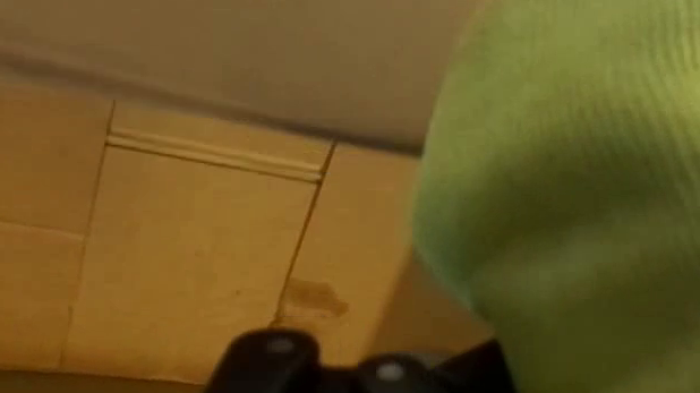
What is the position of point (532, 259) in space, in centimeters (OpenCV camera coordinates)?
(2.5, 0.9, 11.3)

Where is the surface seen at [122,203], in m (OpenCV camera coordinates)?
(-0.113, 0.004, 0.435)

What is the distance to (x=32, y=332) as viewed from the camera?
476mm

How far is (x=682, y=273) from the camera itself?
94mm

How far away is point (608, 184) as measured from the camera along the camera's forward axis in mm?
102

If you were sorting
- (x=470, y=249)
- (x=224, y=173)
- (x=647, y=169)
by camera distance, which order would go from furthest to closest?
(x=224, y=173)
(x=470, y=249)
(x=647, y=169)

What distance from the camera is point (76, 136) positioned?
410 millimetres

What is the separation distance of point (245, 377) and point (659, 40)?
73 mm

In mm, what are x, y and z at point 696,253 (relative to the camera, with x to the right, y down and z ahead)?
(40, 7, 93)

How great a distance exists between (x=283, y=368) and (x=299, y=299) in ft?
1.224

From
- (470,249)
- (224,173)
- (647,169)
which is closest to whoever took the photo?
(647,169)

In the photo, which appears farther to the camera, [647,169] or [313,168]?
[313,168]

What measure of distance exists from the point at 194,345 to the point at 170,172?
12.3cm

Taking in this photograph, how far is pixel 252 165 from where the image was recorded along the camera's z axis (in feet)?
1.421

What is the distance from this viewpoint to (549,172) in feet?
0.352

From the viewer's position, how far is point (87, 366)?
1.635 feet

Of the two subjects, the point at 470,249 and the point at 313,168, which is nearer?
the point at 470,249

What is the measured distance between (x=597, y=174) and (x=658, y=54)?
0.058 ft

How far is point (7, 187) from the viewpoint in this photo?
42.0 centimetres

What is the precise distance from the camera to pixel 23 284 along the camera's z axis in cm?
45.5

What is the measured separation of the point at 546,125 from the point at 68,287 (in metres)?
0.399

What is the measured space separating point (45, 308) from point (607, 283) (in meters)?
0.416
